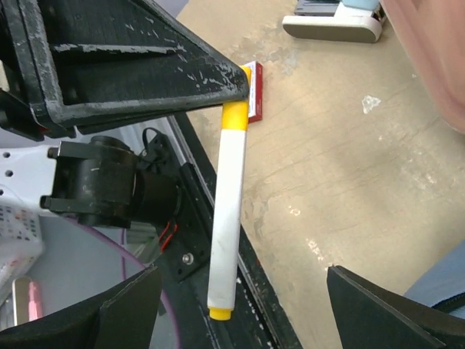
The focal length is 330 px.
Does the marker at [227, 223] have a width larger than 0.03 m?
Nope

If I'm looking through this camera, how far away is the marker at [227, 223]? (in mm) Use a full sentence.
The estimated depth of the marker at [227, 223] from the camera is 157 mm.

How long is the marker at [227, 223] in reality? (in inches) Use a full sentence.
The span of the marker at [227, 223] along its longest direction is 4.1 in.

